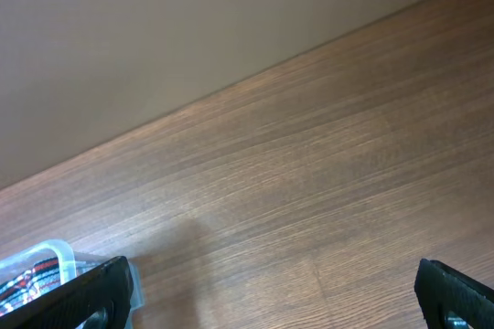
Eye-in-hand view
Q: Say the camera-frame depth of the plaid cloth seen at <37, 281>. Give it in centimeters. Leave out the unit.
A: 30.0
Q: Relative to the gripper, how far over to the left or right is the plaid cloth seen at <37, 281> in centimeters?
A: left: 25.0
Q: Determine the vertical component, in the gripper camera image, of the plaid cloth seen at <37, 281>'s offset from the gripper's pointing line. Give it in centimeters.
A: down: 16.4
